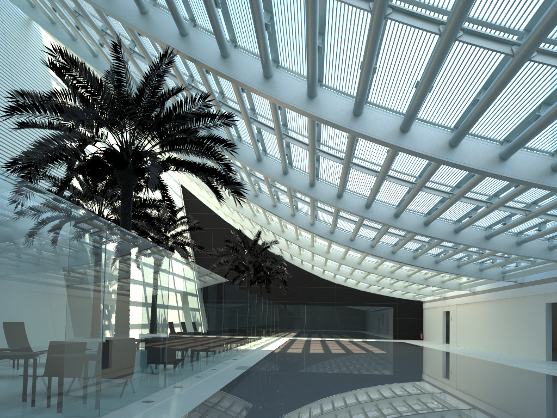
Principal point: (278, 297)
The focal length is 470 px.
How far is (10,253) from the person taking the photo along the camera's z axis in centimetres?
440

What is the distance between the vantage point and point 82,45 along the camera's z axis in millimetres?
16074

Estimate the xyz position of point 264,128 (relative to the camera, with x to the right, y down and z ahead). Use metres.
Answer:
(-0.36, -4.43, 12.47)

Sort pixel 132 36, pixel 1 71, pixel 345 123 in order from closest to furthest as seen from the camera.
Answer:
pixel 345 123, pixel 132 36, pixel 1 71

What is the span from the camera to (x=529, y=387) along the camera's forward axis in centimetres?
1076

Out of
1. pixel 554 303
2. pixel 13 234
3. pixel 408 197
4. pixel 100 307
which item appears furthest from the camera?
pixel 554 303

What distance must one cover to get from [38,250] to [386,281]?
29.8m

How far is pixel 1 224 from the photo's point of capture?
14.0ft

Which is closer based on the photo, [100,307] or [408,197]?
[100,307]

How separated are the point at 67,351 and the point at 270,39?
662cm

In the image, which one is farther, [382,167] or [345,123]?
[382,167]

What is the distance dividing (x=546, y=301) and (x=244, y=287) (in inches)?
1011

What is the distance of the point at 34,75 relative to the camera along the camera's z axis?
61.7 feet

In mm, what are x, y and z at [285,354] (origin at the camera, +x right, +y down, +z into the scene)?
(286, 2384, 19934)

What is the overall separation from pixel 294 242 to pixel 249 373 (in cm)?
1598

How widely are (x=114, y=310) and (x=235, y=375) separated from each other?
5.45 metres

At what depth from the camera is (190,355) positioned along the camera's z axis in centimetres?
1097

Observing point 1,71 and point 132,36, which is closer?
point 132,36

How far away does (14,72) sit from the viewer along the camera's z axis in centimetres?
1734

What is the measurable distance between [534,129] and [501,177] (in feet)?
4.84

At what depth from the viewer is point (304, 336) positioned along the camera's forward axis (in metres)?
38.5

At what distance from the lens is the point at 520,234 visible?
48.4 feet

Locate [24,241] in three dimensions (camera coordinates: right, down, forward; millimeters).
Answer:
(-2467, -543, 4611)
